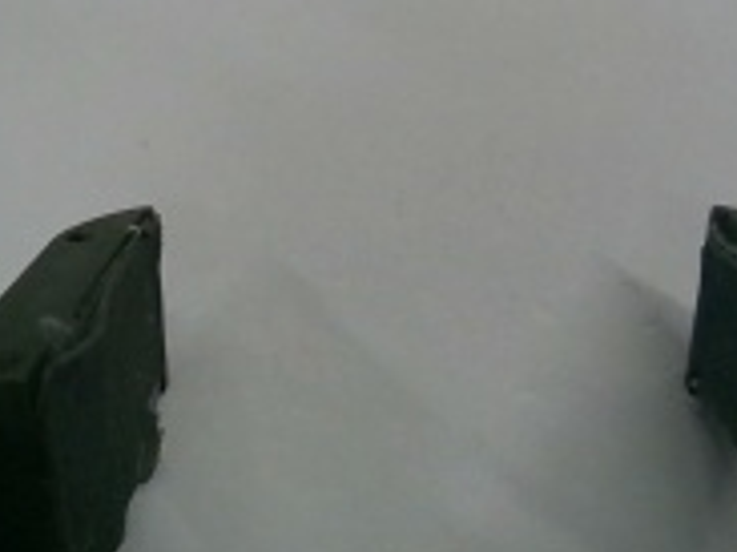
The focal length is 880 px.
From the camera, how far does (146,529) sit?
11.6 centimetres

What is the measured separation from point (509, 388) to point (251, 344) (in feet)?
0.123

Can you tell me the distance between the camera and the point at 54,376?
6.8 centimetres

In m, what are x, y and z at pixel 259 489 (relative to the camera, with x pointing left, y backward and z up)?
(0.015, -0.119, -0.028)

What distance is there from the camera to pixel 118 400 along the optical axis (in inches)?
3.29

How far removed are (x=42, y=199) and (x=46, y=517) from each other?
0.077 m

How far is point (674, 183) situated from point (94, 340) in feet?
0.322

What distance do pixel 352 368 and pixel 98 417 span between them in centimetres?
5.3

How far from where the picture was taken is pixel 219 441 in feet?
0.397

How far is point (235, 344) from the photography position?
127 mm

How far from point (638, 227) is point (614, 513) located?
44 mm

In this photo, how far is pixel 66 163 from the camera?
13.6 centimetres

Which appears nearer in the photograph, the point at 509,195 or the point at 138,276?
the point at 138,276

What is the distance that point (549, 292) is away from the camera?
0.132 metres

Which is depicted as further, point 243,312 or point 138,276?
point 243,312

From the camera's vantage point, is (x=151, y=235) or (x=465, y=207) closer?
(x=151, y=235)

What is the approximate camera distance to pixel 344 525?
0.117m

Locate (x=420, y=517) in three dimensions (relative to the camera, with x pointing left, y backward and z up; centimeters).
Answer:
(-0.7, -11.8, -3.2)

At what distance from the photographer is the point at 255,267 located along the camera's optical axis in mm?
131

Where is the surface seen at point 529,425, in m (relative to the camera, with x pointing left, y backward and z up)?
(-0.023, -0.124, -0.021)
